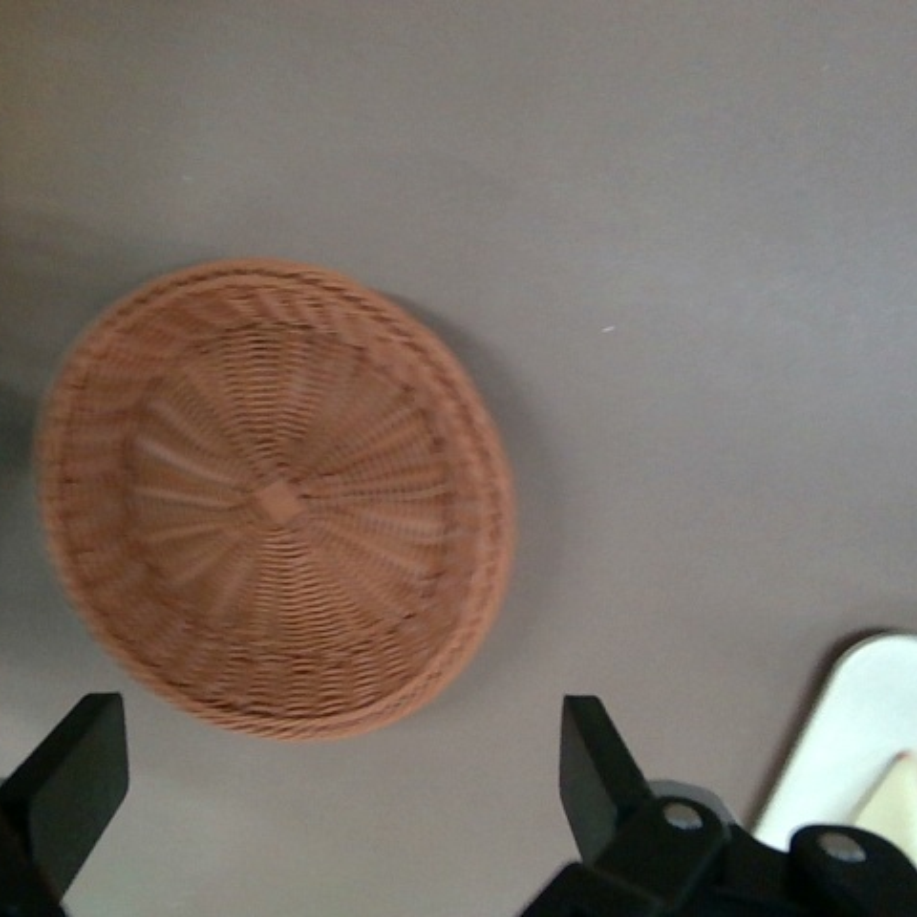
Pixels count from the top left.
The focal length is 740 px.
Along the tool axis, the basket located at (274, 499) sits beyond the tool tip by 30.8cm.
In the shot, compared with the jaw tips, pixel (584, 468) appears higher.
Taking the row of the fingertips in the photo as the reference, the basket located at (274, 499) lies above it.
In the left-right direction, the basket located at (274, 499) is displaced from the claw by 6.9cm to the left.
